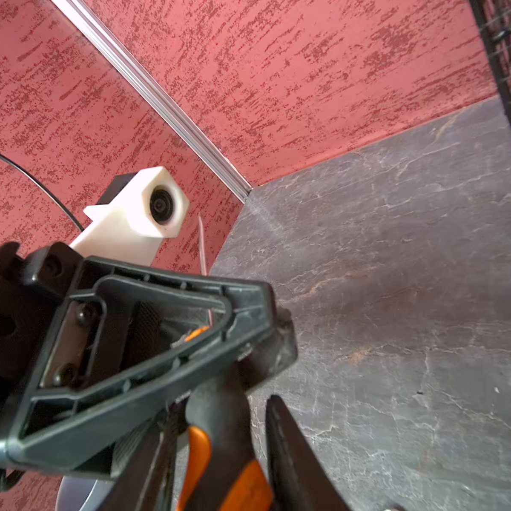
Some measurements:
Could you work out how far sideways the hand must move to line up with the orange-and-black screwdriver handle? Give it in millimetres. Answer in JSON. Count right as positive.
Answer: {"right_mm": 3}
